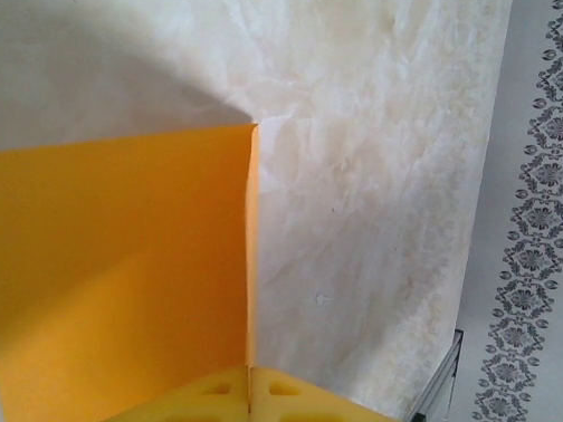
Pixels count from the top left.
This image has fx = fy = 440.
(1) The point at column 351, row 3 vs the orange sheet at pixel column 108, row 293: is the first one nearer the camera?
A: No
B: Yes
Solution: A: No
(2) need distance the point at column 254, row 212 to the orange sheet at pixel column 108, row 293
A: 7 centimeters
B: 11 centimeters
Solution: A: 7 centimeters
(3) Depth reading at the point at column 377, row 36?
A: 24 centimeters
B: 73 centimeters
C: 42 centimeters
D: 128 centimeters
Solution: A: 24 centimeters
(4) Which has more distance from the camera: the point at column 522, row 116 or the point at column 254, row 212?
A: the point at column 254, row 212
B: the point at column 522, row 116
Solution: B: the point at column 522, row 116
(5) i need the depth for the point at column 152, row 408
A: 7 centimeters
B: 11 centimeters
Solution: A: 7 centimeters
